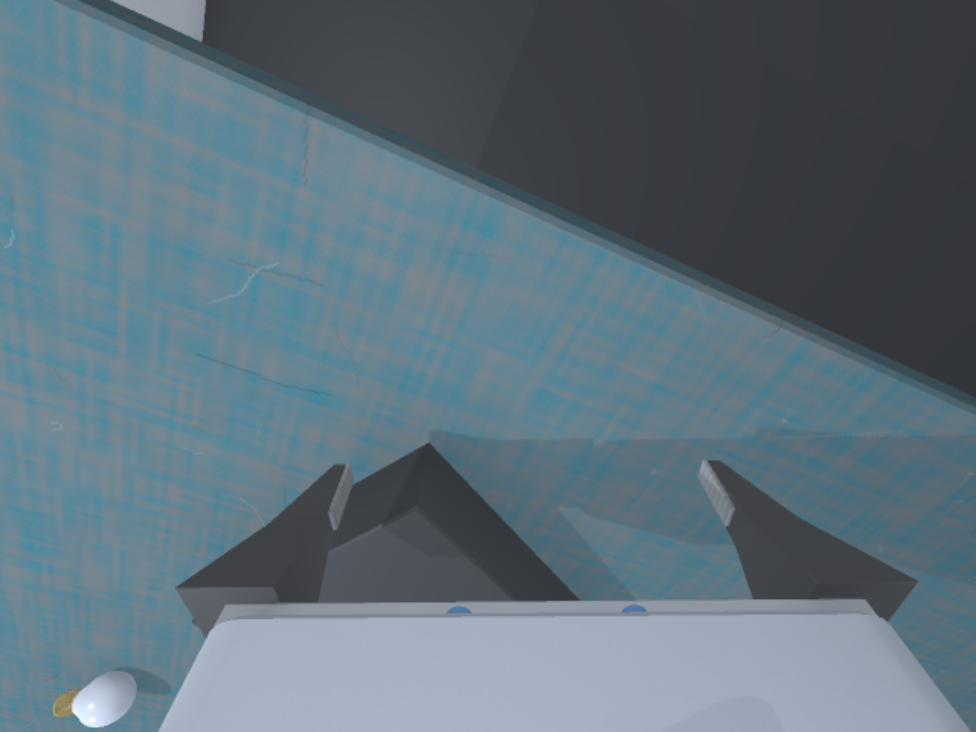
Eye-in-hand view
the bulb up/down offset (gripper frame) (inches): 6 down
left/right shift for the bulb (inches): 8 to the left
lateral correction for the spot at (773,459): right
